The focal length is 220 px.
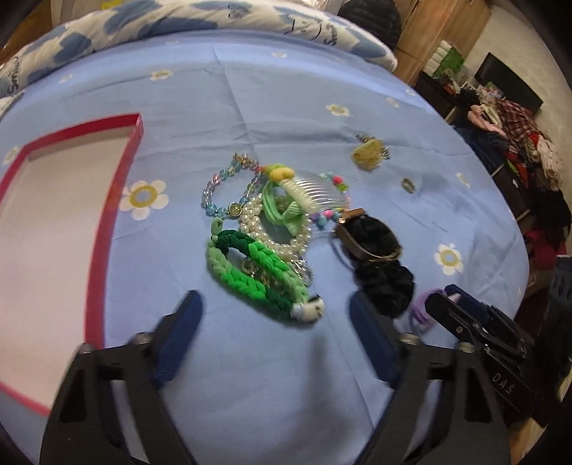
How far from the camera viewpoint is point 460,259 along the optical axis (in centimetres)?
19.6

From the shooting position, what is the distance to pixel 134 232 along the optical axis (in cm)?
14.4

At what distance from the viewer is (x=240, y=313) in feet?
0.442

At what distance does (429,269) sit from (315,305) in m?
0.150

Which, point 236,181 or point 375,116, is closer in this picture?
point 236,181

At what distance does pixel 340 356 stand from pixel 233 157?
0.197m

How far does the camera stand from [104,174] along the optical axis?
0.163 metres

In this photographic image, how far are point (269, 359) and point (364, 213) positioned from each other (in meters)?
0.144

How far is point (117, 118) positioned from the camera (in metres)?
0.178

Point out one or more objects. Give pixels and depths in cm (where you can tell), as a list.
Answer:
- red-rimmed tray (110, 200): 13.1 cm
- black scrunchie (378, 260): 15.8 cm
- green braided bracelet (255, 275)
- pearl bracelet (275, 232)
- bead bracelet (223, 190)
- hair comb (311, 193): 16.1 cm

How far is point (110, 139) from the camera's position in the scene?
186 millimetres

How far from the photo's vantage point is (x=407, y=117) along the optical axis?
0.443m

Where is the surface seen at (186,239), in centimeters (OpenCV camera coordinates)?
(-6.5, 0.2, 15.3)

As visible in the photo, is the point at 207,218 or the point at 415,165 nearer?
the point at 207,218

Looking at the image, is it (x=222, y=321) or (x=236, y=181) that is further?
(x=236, y=181)

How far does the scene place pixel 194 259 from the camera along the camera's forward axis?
0.482 ft

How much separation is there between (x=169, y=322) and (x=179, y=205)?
0.110 metres

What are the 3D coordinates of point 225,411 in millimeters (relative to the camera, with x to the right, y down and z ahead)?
(-30, 103, 97)
